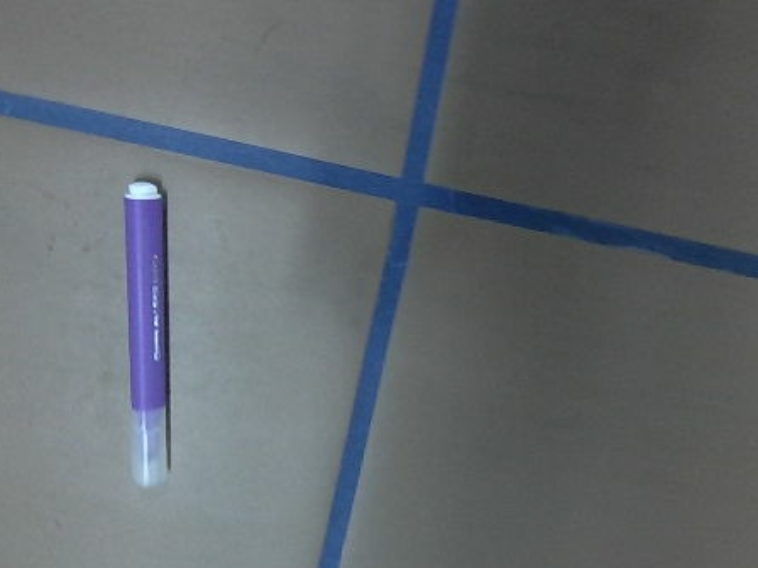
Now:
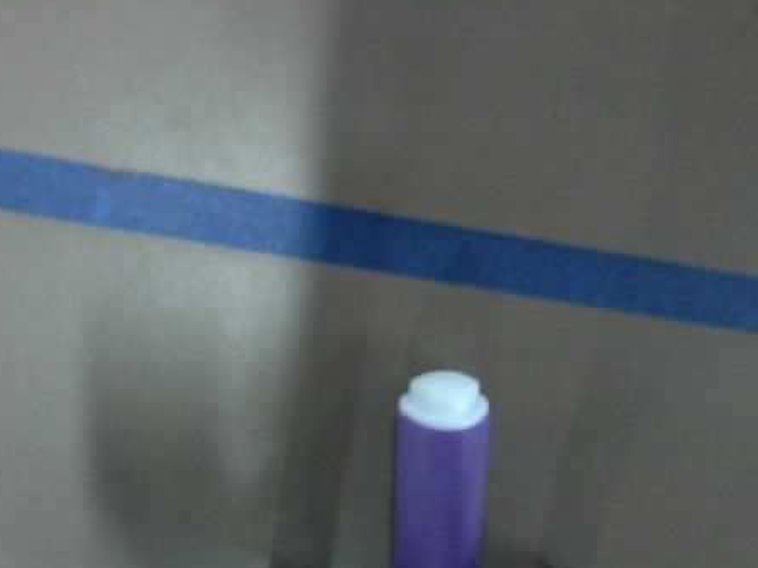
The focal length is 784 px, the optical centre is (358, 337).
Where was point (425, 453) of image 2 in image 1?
[136, 214]
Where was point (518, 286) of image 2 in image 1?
[177, 148]
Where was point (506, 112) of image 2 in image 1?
[167, 76]
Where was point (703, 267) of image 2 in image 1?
[253, 144]
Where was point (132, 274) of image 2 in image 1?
[18, 135]
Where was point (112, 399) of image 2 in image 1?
[9, 189]
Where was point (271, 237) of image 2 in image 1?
[75, 122]
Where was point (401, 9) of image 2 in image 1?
[124, 34]
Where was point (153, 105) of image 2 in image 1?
[28, 67]
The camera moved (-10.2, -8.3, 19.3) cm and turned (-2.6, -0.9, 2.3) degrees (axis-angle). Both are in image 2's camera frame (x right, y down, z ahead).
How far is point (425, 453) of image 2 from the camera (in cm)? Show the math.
In image 1: (136, 214)
Lens distortion: small
Corrected for the turn = (136, 214) rotated by (2.6, 0.9, -2.3) degrees = (142, 187)
Parallax in x = 142 − 425 = -283 px
Pixels from centre = 142 − 358 = -216 px
Depth = (focal length × move right − pixels from centre × move ahead) / parallax = (784 × (-10.2) − (-216) × 19.3) / (-283) = (-7996.8 − (-4168.8)) / (-283) = -3828 / (-283) = 13.5 cm
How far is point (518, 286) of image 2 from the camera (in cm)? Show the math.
In image 1: (177, 148)
Lens distortion: small
Corrected for the turn = (177, 148) rotated by (2.6, 0.9, -2.3) degrees = (180, 118)
Parallax in x = 180 − 518 = -338 px
Pixels from centre = 180 − 358 = -178 px
Depth = (focal length × move right − pixels from centre × move ahead) / parallax = (784 × (-10.2) − (-178) × 19.3) / (-338) = (-7996.8 − (-3435.4)) / (-338) = -4561.4 / (-338) = 13.5 cm
